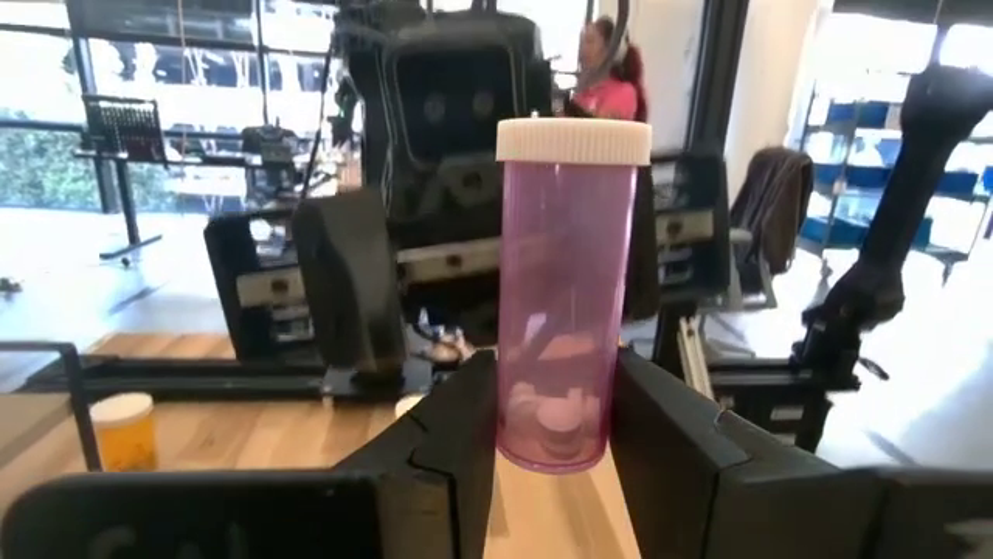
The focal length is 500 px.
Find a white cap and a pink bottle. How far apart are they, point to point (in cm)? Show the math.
White cap: pixel (536, 140), depth ≈ 8.0 cm
Pink bottle: pixel (570, 157), depth ≈ 7.9 cm
Difference across the image ≈ 0.6 cm
Depth difference = 8.0 − 7.9 = 0.1 cm
Total distance = √(difference across the image² + depth difference²) = √(0.6² + 0.1²) = 0.6 cm
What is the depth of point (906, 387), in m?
2.55
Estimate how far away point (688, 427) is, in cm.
6.8
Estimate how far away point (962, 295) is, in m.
4.03
